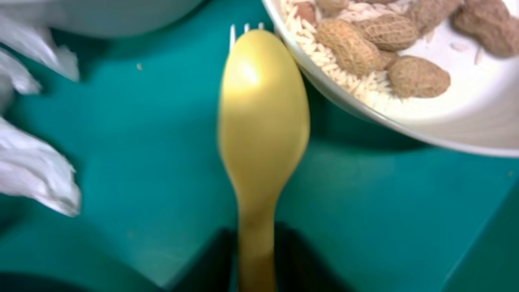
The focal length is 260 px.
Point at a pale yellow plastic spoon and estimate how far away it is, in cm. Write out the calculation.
Pixel: (263, 120)
Endpoints: (223, 161), (299, 161)
Span in the image = 299 - 223 = 76 px
Actual span ≈ 2.7 cm
Distance = focal length * actual span / span in the image = 260 * 2.7 / 76 = 9.2 cm
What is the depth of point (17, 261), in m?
0.107
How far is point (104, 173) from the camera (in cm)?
10.7
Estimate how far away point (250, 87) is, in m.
0.089
